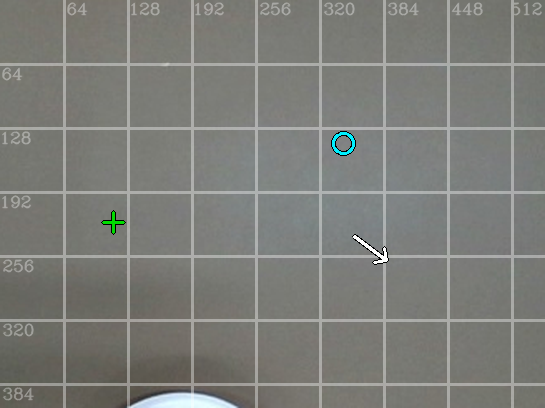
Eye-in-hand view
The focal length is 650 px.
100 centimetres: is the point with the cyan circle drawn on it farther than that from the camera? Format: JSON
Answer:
{"value": false}
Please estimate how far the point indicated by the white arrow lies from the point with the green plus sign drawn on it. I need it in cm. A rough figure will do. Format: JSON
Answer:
{"value_cm": 25}
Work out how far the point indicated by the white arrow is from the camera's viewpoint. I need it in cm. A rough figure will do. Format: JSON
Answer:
{"value_cm": 58}
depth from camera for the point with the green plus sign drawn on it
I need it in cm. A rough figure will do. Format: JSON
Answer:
{"value_cm": 56}
